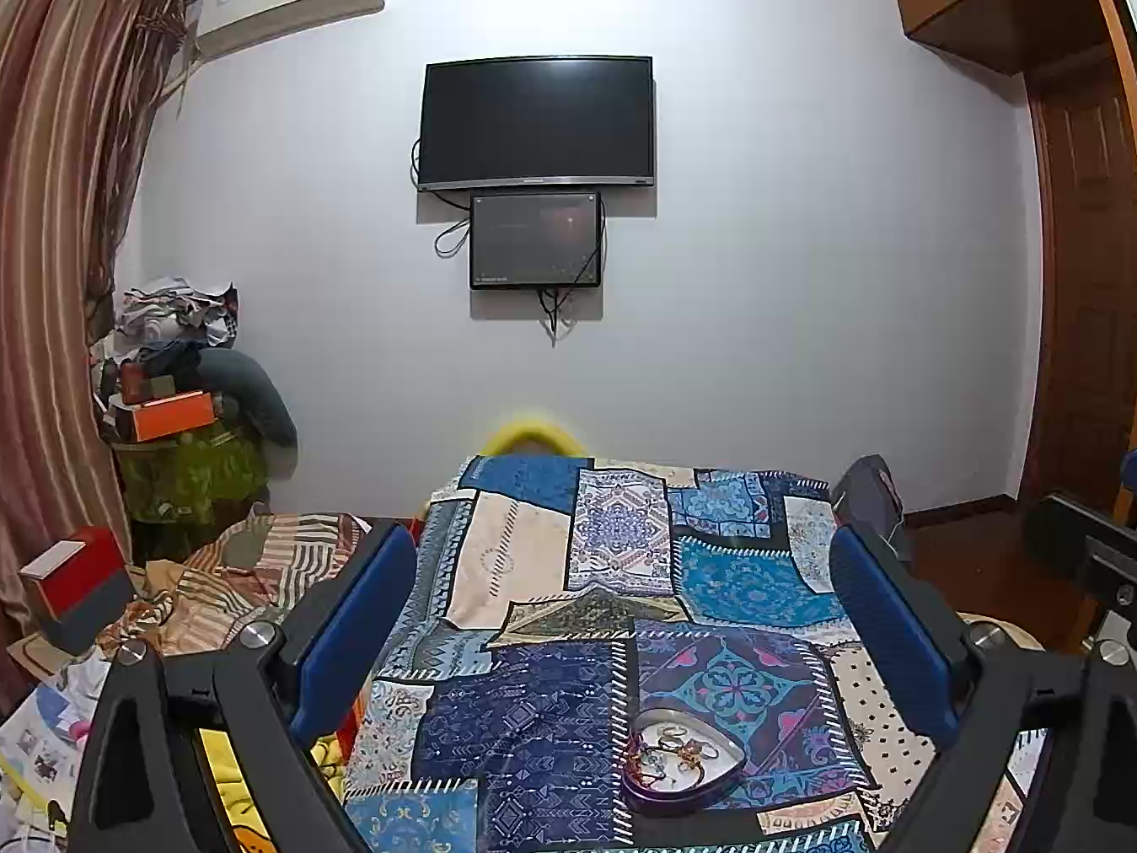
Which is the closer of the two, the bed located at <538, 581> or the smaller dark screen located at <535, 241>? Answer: bed
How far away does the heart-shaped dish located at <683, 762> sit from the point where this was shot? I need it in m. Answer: 0.331
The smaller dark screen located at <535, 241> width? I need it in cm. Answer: 38.8
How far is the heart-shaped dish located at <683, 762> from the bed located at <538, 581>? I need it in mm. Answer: 443
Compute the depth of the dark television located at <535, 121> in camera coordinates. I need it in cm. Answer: 143.0
